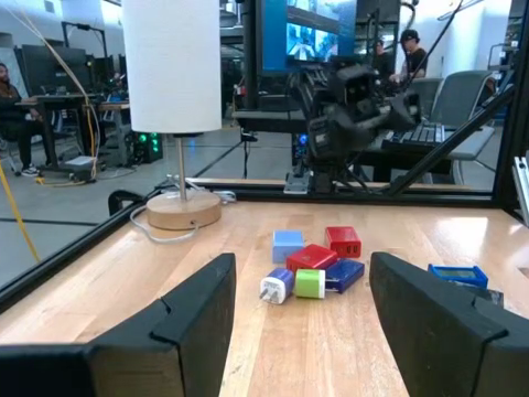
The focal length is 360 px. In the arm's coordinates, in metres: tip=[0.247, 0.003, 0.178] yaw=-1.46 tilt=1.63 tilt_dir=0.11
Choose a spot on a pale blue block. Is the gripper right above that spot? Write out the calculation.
Pale blue block: pixel (289, 242)
Going straight down, the gripper lands: below the picture
Error right in the picture ~ 0.016 m
Error up in the picture ~ 0.375 m
Picture right, in the arm's axes = (cos(yaw), sin(yaw)) = (cos(-1.46), sin(-1.46)) = (0.111, -0.994)
Picture up, in the arm's axes = (-sin(yaw), cos(yaw)) = (0.994, 0.111)
Move = error right * picture right + error up * picture up = 0.016 * (0.111, -0.994) + 0.375 * (0.994, 0.111) = (0.375, 0.026) m
Target = tip + move = (0.247, 0.003) + (0.375, 0.026) = (0.622, 0.029) m
Length of the move = sqrt(0.375**2 + 0.026**2) = 0.376 m
Lined up (within 0.02 m)? 0.376 >= 0.02, so no
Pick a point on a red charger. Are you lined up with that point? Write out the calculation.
Red charger: pixel (343, 242)
Going straight down, the gripper lands: below the picture
Error right in the picture ~ 0.091 m
Error up in the picture ~ 0.369 m
Picture right, in the arm's axes = (cos(yaw), sin(yaw)) = (cos(-1.46), sin(-1.46)) = (0.111, -0.994)
Picture up, in the arm's axes = (-sin(yaw), cos(yaw)) = (0.994, 0.111)
Move = error right * picture right + error up * picture up = 0.091 * (0.111, -0.994) + 0.369 * (0.994, 0.111) = (0.377, -0.049) m
Target = tip + move = (0.247, 0.003) + (0.377, -0.049) = (0.624, -0.046) m
Length of the move = sqrt(0.377**2 + (-0.049)**2) = 0.380 m
Lined up (within 0.02 m)? 0.380 >= 0.02, so no
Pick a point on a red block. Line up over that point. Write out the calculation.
Red block: pixel (315, 258)
Going straight down, the gripper lands: below the picture
Error right in the picture ~ 0.047 m
Error up in the picture ~ 0.326 m
Picture right, in the arm's axes = (cos(yaw), sin(yaw)) = (cos(-1.46), sin(-1.46)) = (0.111, -0.994)
Picture up, in the arm's axes = (-sin(yaw), cos(yaw)) = (0.994, 0.111)
Move = error right * picture right + error up * picture up = 0.047 * (0.111, -0.994) + 0.326 * (0.994, 0.111) = (0.329, -0.011) m
Target = tip + move = (0.247, 0.003) + (0.329, -0.011) = (0.576, -0.008) m
Length of the move = sqrt(0.329**2 + (-0.011)**2) = 0.329 m
Lined up already (within 0.02 m)? 0.329 >= 0.02, so no
